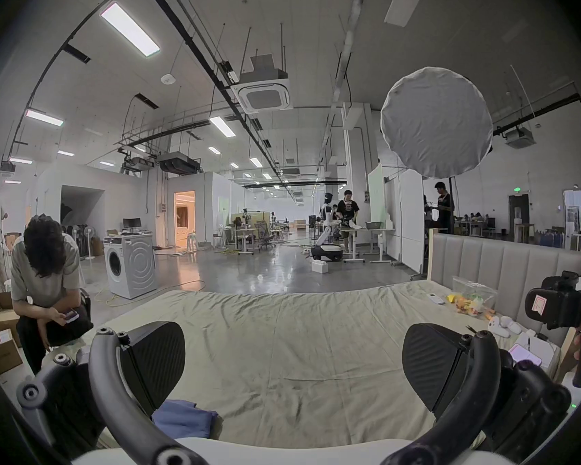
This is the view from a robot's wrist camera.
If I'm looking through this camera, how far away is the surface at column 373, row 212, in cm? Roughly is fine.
Its depth is about 442 cm.
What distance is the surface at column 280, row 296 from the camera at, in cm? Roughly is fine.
It's about 119 cm away.
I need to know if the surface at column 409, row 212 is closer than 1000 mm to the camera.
nope
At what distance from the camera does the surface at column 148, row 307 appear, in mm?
Depth: 934 mm.
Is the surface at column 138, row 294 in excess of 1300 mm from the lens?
yep
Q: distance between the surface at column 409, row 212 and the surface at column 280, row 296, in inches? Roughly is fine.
Somewhere around 113 in.
